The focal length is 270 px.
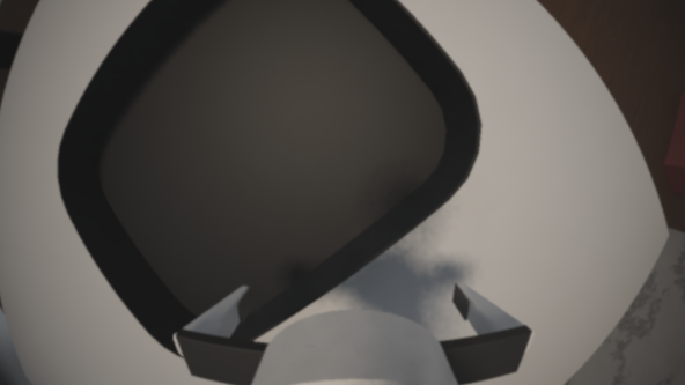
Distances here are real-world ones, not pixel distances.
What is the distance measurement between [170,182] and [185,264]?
0.244ft

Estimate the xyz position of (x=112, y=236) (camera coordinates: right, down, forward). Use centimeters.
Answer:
(-21.9, 4.2, 19.3)

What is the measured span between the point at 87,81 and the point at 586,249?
57.2 centimetres

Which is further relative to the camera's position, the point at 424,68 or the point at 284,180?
the point at 284,180

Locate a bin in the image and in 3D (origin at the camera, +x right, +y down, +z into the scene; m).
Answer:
[260,146], at (-0.061, -0.034, 0.194)

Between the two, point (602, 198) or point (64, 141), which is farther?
point (602, 198)

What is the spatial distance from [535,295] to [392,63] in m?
0.252

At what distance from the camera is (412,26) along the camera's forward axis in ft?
0.428

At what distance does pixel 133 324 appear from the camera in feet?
0.778

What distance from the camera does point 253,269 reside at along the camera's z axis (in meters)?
0.211

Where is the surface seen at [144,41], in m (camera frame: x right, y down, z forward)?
(-0.159, -0.119, 0.152)

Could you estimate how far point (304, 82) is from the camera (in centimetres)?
18.5

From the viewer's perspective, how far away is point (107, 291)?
232 mm

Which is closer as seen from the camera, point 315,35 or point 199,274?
point 315,35

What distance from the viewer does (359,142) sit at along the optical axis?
7.52 inches

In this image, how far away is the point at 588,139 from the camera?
18.2cm

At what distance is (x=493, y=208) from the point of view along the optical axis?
0.198 m

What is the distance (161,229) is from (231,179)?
0.091 metres
